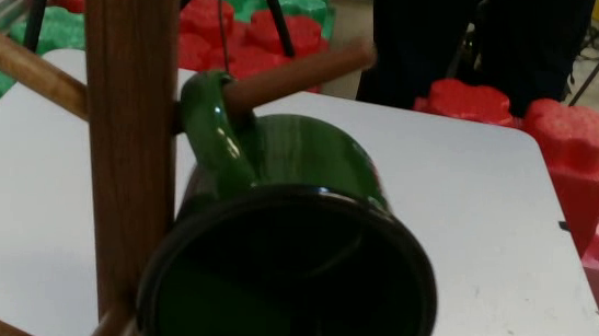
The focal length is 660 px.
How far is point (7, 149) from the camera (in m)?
0.639
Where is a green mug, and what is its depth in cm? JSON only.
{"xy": [285, 254], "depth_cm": 27.4}
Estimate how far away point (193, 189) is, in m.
0.210
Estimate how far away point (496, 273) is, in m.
0.605
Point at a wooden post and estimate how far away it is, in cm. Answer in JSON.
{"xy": [131, 0], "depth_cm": 16.8}
